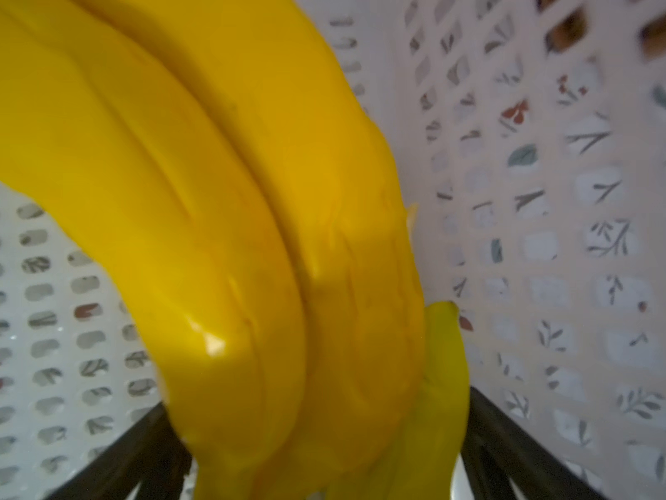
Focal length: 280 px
From the viewpoint of this photo, the spot at pixel x=510, y=436 is 2.9 inches away.
The distance between the lens and the spot at pixel x=329, y=115 is 2.5 inches.
Relative to the camera, the spot at pixel x=555, y=452 is deeper than the spot at pixel x=120, y=160 by 1.5 inches.
From where the picture was taken, the spot at pixel x=3, y=374 is about 3.9 inches away.
The estimated depth of the spot at pixel x=93, y=339 from the camera is 4.1 inches.
In this image, the depth of the spot at pixel x=120, y=481 is roughly 2.5 inches.
